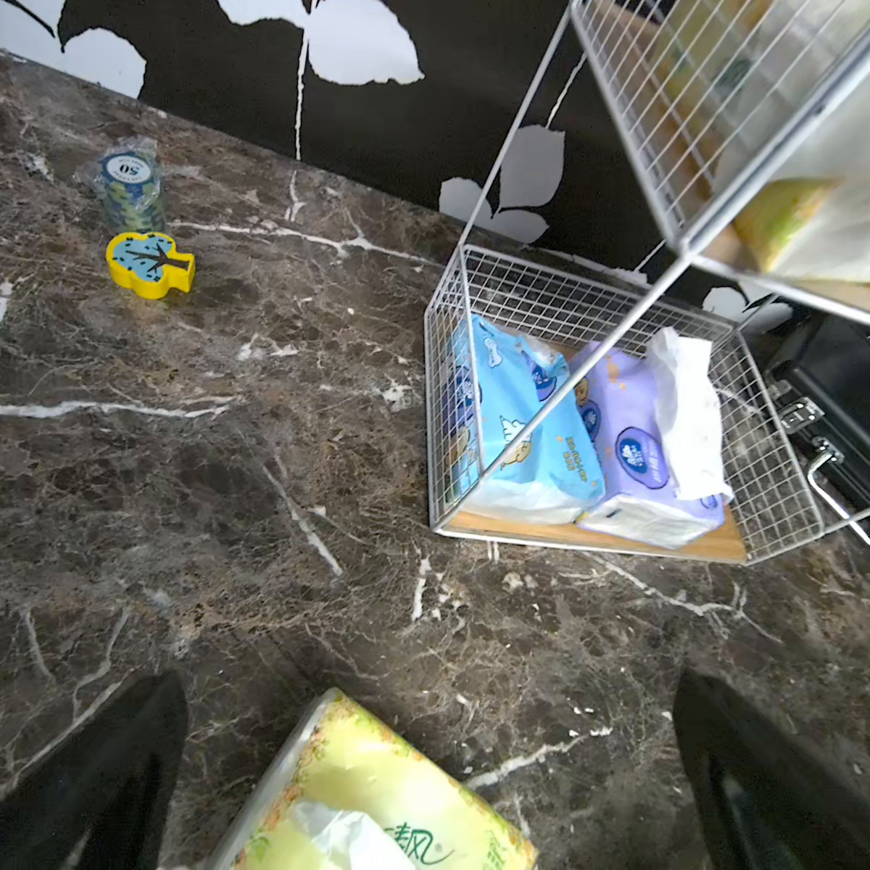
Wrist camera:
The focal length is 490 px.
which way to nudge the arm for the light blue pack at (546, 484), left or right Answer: Right
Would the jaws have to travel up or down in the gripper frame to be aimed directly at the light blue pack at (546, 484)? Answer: Down
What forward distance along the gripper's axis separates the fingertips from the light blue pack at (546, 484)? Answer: About 0.200 m
